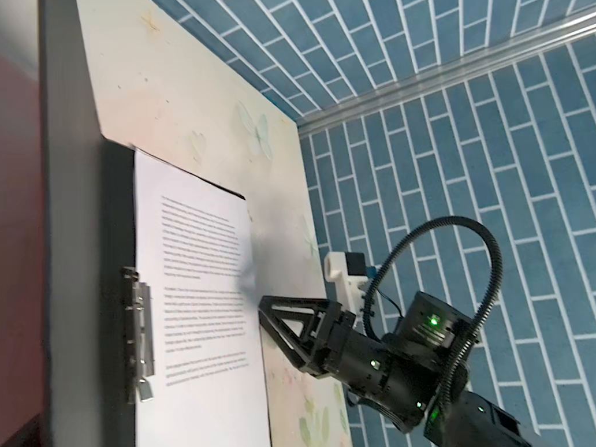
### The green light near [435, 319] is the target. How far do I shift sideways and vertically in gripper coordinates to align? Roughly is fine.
Shift 7 in to the right and 7 in down.

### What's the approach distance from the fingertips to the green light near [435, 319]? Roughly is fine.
9 in along the approach axis.

